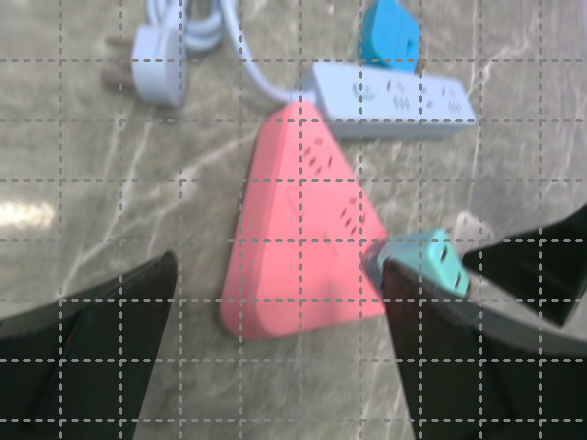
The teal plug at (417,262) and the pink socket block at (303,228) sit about 0.062m from each other.
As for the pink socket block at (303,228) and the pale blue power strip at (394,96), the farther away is the pale blue power strip.
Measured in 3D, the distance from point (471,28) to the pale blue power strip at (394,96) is 0.229m.
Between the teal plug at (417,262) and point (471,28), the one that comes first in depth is the teal plug at (417,262).
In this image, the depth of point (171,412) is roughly 0.179m.
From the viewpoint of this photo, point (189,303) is 0.191m away.
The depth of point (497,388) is 0.065m.
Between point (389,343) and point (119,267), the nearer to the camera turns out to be point (119,267).
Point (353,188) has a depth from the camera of 0.225m.
